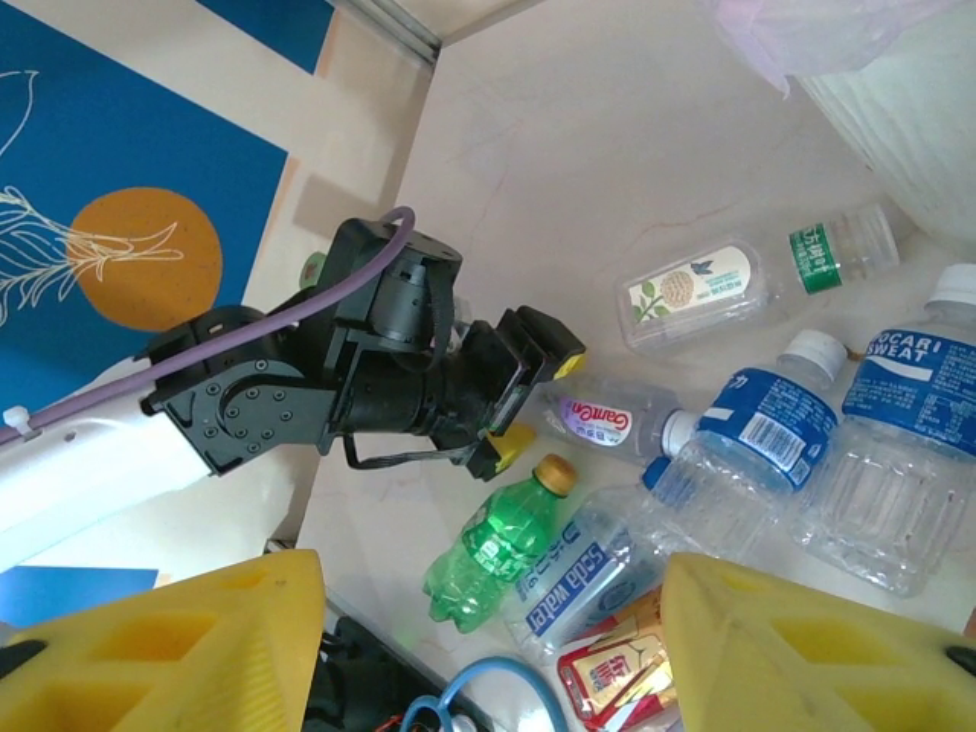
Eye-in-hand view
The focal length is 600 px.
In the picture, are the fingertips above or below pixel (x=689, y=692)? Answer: In the picture, the fingertips are above pixel (x=689, y=692).
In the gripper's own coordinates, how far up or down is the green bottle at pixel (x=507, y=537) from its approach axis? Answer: The TCP, moving up or down in gripper coordinates to center on the green bottle at pixel (x=507, y=537), needs to go 237 millimeters down.
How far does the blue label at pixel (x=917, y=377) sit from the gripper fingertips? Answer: The blue label at pixel (x=917, y=377) is 270 millimeters away.
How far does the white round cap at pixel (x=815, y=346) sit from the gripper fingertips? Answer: The white round cap at pixel (x=815, y=346) is 315 millimeters away.
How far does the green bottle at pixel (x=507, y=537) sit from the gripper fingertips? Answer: The green bottle at pixel (x=507, y=537) is 357 millimeters away.
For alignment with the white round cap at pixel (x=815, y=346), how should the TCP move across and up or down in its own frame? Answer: The in-plane displacement from the gripper axis to the white round cap at pixel (x=815, y=346) amounts to 186 millimeters to the right and 72 millimeters down.
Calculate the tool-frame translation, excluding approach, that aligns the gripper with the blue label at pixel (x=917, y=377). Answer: The sideways and vertical offset from the gripper's axis to the blue label at pixel (x=917, y=377) is 197 millimeters to the right and 56 millimeters down.
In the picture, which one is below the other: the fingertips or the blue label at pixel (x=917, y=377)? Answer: In the picture, the fingertips are below the blue label at pixel (x=917, y=377).
